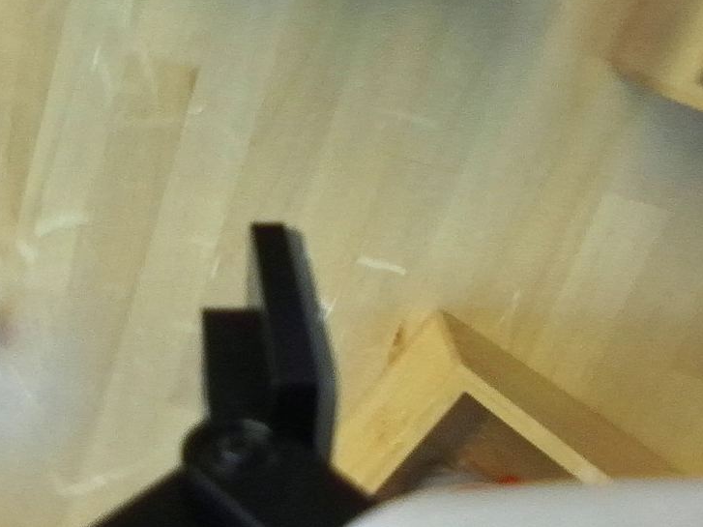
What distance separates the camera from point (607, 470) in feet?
1.316

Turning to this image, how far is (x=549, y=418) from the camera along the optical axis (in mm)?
408

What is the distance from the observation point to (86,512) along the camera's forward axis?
1.517ft

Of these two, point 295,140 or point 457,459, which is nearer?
point 295,140

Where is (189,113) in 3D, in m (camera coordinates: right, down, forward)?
(-0.065, -0.061, 0.403)

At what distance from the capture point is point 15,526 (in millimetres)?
462

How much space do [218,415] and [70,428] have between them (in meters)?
0.341

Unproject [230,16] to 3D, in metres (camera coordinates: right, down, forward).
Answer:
(-0.047, -0.096, 0.392)

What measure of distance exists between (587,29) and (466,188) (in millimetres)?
75

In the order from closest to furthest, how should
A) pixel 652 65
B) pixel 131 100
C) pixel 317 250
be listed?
pixel 652 65
pixel 131 100
pixel 317 250

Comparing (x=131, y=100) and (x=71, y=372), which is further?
(x=71, y=372)

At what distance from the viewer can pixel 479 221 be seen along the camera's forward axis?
1.408 feet

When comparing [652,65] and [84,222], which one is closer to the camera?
[652,65]

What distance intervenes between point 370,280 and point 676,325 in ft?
0.418

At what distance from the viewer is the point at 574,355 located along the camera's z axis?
1.486ft

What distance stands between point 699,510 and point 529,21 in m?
0.330

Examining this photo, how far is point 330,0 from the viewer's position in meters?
0.394

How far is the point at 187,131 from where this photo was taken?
0.406 metres

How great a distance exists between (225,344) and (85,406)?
32.0 centimetres

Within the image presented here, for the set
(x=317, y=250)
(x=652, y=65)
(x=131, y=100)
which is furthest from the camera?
(x=317, y=250)

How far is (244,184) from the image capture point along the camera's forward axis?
1.362ft

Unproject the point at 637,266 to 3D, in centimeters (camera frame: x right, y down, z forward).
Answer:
(11.4, 0.1, 44.1)

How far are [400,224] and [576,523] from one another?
335mm
